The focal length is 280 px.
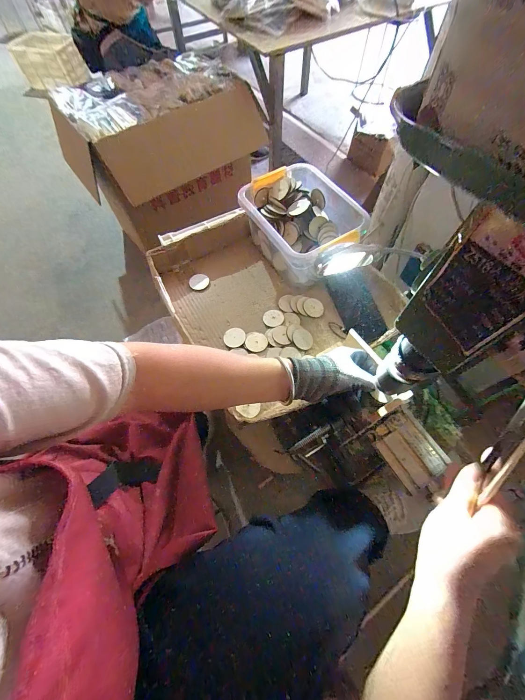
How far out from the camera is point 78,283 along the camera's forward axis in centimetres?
163.3

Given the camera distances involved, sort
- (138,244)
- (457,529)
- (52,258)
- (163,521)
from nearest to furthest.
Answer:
(457,529)
(163,521)
(138,244)
(52,258)

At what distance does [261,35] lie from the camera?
103.5cm

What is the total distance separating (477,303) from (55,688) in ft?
1.21

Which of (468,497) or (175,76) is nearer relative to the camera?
(468,497)

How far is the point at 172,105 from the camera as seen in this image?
1010 millimetres

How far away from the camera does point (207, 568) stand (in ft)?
1.09

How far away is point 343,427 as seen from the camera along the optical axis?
1.507ft

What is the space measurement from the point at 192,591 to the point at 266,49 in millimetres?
1515

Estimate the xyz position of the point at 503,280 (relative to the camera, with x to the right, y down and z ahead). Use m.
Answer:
(0.161, -0.046, 0.187)

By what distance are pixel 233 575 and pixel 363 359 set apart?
13.18 inches

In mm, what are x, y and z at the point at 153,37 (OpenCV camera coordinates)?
(-495, -1415, 1273)

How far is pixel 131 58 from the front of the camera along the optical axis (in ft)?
4.51

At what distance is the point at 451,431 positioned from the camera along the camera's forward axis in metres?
0.73

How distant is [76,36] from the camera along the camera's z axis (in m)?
1.28

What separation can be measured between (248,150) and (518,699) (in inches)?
62.57

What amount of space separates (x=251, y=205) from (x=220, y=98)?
2.604 ft

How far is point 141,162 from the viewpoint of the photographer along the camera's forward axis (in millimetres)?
1111

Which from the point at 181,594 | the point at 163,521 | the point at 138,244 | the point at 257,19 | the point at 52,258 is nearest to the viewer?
the point at 181,594

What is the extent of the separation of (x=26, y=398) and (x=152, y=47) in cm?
183.8

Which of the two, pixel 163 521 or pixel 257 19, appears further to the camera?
pixel 257 19

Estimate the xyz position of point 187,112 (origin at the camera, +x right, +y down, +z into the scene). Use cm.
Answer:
(-27.4, -86.8, 102.5)
